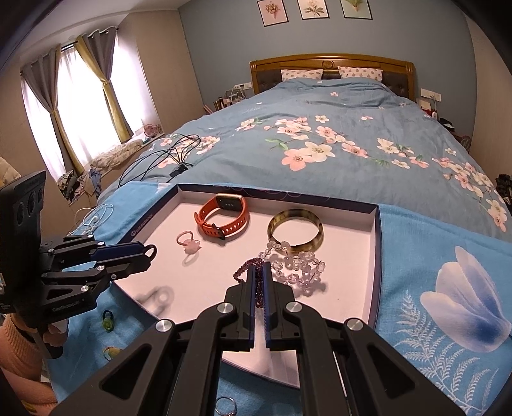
- In the image, going from the wooden headboard seen at (265, 71) to the shallow white tray seen at (194, 282), is the direction up or down?
= down
- Hey, how would you shift the wooden headboard seen at (265, 71) so it ends up where the orange watch seen at (224, 201) is? Use the camera's left/right, up/down and forward/back. Use centimetres. Count left and down and forward as positive.
= [+14.1, +165.3, -147.0]
- Suppose the shallow white tray seen at (194, 282) doesn't move. Would the wooden headboard seen at (265, 71) have to travel farther from the camera or closer to the camera to reach it?
= closer
- Is the measured width of the orange watch seen at (224, 201) above 10 centimeters?
= No
